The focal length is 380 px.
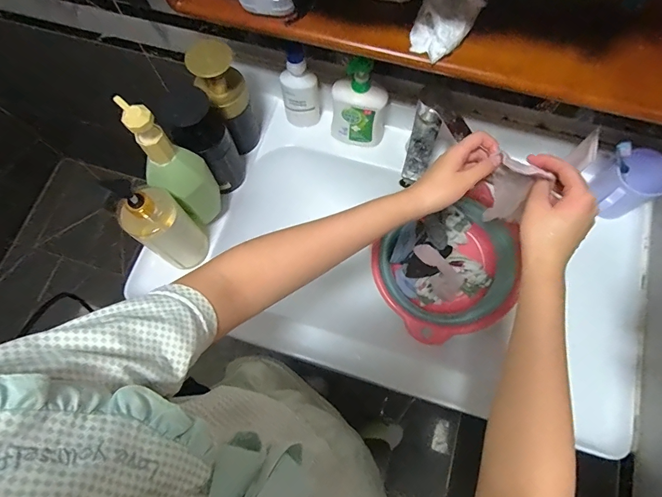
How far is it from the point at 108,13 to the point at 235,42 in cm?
29.3

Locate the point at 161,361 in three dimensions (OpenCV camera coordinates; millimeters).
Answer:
(-125, 84, 284)

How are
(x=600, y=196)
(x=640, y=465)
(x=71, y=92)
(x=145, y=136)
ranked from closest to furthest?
1. (x=145, y=136)
2. (x=640, y=465)
3. (x=600, y=196)
4. (x=71, y=92)

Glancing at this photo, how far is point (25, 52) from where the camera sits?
94.4 centimetres

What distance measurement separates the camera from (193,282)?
350 mm

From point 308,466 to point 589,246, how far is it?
650mm

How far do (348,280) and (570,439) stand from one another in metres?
0.510

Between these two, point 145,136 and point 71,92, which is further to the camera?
point 71,92

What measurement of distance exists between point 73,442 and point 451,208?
682 millimetres

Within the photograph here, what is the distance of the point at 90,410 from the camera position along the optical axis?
22.3 cm

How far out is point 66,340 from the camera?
0.248 m

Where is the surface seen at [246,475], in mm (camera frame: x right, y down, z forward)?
(-60, 161, 272)

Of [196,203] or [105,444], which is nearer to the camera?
[105,444]

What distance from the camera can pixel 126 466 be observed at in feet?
0.716

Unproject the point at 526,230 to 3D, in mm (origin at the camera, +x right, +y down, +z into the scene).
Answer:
(195, -18, 383)

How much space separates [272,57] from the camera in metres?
0.766

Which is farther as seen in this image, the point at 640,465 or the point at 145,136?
the point at 640,465

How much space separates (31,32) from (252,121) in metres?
0.657

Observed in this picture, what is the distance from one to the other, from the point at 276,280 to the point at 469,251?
0.541 m

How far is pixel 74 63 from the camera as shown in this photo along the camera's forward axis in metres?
0.967

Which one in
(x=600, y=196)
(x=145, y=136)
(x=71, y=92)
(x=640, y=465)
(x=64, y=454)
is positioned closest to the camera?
(x=64, y=454)

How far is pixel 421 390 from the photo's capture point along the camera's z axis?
606mm

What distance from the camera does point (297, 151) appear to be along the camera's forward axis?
0.761m
